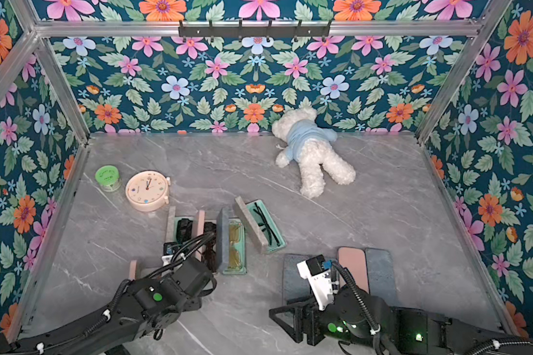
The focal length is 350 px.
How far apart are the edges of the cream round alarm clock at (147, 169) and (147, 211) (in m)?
0.13
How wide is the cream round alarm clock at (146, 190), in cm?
13.1
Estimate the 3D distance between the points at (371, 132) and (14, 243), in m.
1.16
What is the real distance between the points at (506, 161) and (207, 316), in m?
0.84
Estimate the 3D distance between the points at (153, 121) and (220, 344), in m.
0.74
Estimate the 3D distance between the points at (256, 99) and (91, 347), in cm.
86.0
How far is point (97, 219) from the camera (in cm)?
101.6
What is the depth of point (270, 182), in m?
1.10
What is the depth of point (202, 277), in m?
0.66
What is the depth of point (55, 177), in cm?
110.9
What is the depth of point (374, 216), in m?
1.03
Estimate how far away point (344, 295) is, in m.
0.56
